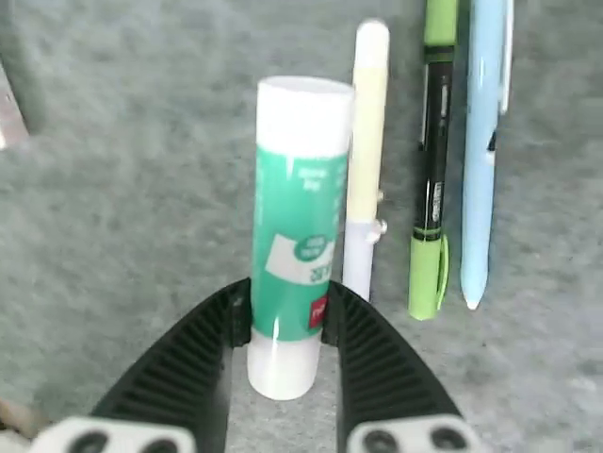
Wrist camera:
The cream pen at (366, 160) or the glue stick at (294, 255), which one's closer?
The glue stick
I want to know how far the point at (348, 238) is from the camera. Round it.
Around 18 cm
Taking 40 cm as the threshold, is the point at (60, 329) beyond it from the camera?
No
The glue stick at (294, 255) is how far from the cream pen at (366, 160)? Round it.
Around 7 cm
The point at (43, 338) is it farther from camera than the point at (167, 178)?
Yes
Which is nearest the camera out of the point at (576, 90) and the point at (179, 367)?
The point at (179, 367)
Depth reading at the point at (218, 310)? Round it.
Around 11 cm
